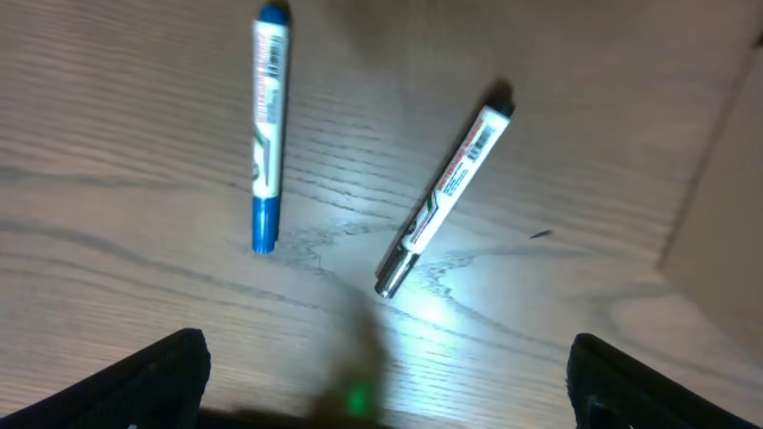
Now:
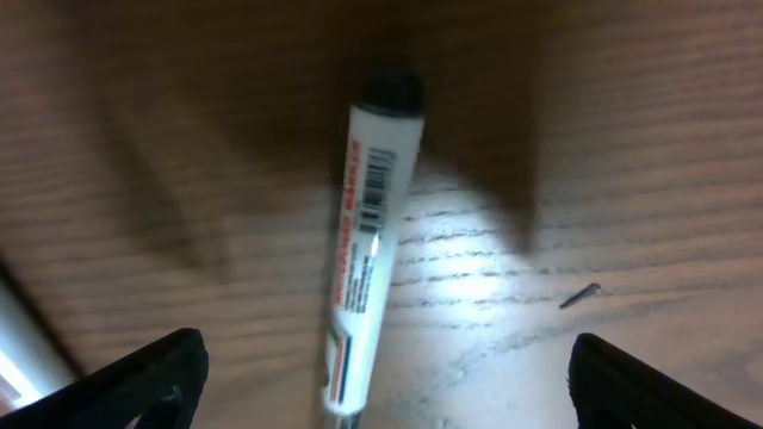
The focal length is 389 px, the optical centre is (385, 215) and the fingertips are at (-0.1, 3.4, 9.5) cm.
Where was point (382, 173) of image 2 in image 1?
[487, 135]
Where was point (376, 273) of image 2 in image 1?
[464, 179]
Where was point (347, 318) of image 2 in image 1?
[440, 197]
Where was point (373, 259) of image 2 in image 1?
[466, 172]
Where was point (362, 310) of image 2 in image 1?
[450, 195]
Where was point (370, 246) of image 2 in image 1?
[467, 165]
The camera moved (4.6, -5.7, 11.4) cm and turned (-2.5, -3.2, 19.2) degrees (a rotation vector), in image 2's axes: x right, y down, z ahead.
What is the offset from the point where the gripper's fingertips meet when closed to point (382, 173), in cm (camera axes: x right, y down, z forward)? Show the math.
Match in image 1: (487, 135)
Lens distortion: small
Without the rotation = (487, 135) rotated by (2.5, 3.2, -19.2) degrees = (476, 82)
Parallax in x = 476 - 382 = 94 px
Pixels from centre = 476 - 385 = 91 px
Depth = (focal length * move right - pixels from centre * move ahead) / parallax = (389 * 4.6 - 91 * 11.4) / 94 = (1789.4 - 1037.4) / 94 = 752 / 94 = 8.0 cm
Right of the camera = (x - centre x) * depth / focal length = (382 - 385) * 8.0 / 389 = -0.1 cm
Down from the camera = (y - centre y) * depth / focal length = (173 - 215) * 8.0 / 389 = -0.9 cm
Offset = (right, down, depth) - fingertips = (-0.1, -0.9, 8.0) - (-0.1, 3.4, 9.5) = (0.0, -4.3, -1.5) cm
Between the fingers? no
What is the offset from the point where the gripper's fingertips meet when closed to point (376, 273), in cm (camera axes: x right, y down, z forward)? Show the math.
Match in image 1: (464, 179)
Lens distortion: small
Without the rotation = (464, 179) rotated by (2.5, 3.2, -19.2) degrees = (468, 133)
Parallax in y = 133 - 273 = -140 px
Pixels from centre = 133 - 215 = -82 px
Depth = (focal length * move down - pixels from centre * move ahead) / parallax = (389 * (-5.7) - (-82) * 11.4) / (-140) = (-2217.3 - (-934.8)) / (-140) = -1282.5 / (-140) = 9.2 cm
Right of the camera = (x - centre x) * depth / focal length = (376 - 385) * 9.2 / 389 = -0.2 cm
Down from the camera = (y - centre y) * depth / focal length = (273 - 215) * 9.2 / 389 = 1.4 cm
Offset = (right, down, depth) - fingertips = (-0.2, 1.4, 9.2) - (-0.1, 3.4, 9.5) = (-0.1, -2.0, -0.3) cm
Between the fingers? no
